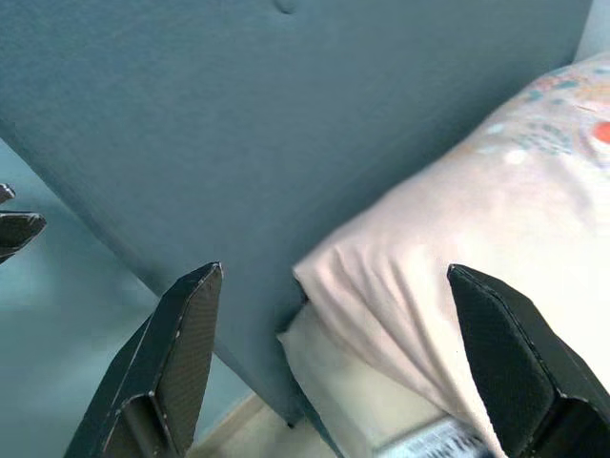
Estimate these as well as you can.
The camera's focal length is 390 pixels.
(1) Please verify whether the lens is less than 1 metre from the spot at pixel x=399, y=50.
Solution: yes
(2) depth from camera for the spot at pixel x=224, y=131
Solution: approximately 0.329 metres
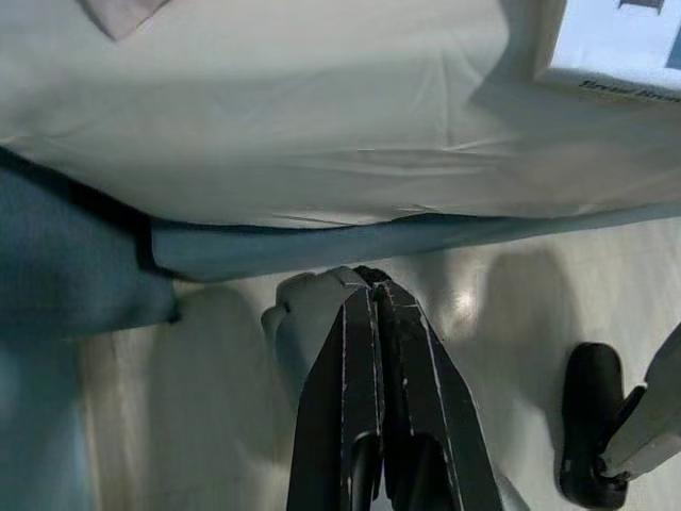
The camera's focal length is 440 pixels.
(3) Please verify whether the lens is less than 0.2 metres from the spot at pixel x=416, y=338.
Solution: yes
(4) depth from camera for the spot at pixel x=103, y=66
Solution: approximately 0.155 metres
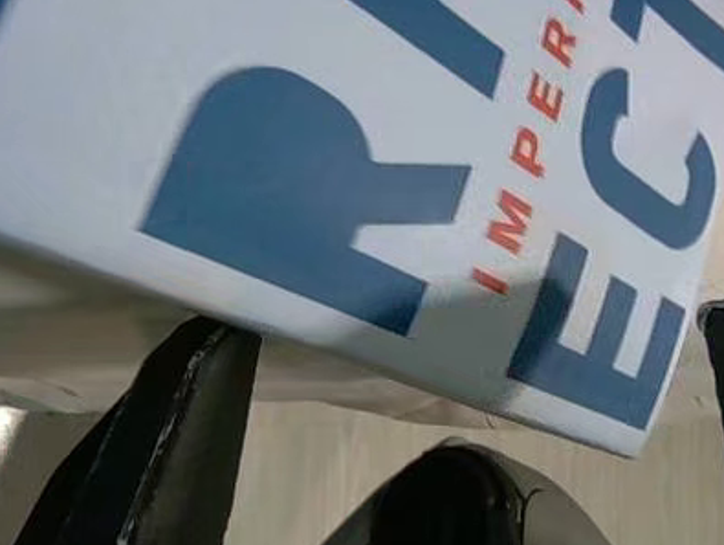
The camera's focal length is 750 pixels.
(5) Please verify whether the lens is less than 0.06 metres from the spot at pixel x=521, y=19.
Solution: no
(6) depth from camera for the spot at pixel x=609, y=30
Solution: approximately 0.121 metres
